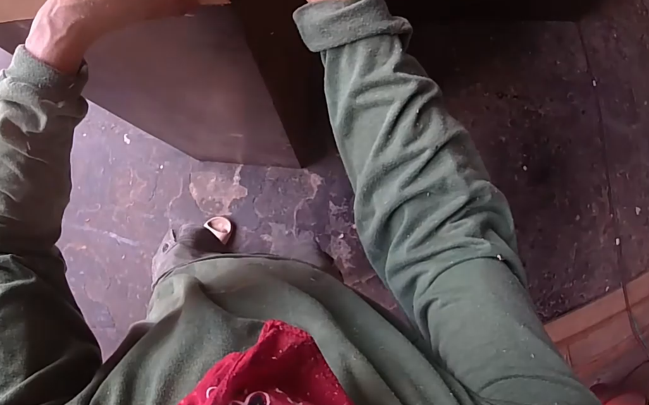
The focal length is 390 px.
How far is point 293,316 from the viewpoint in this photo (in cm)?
32.7

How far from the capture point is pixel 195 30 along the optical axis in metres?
0.369

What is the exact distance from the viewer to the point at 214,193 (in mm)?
1395

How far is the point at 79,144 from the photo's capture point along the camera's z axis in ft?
4.609

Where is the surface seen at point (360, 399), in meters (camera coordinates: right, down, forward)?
(0.027, 0.118, 0.212)

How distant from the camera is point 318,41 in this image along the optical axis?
28.3 centimetres

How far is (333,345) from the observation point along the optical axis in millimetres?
265

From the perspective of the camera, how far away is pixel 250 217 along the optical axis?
140.2 cm

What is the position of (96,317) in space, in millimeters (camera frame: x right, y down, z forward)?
(-913, 532, 1394)

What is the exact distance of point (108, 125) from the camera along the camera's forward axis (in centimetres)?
141.3

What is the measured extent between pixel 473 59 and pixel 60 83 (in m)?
1.616

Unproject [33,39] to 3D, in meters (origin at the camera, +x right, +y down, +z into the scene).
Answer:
(-0.215, -0.116, 0.212)

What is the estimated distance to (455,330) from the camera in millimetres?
250
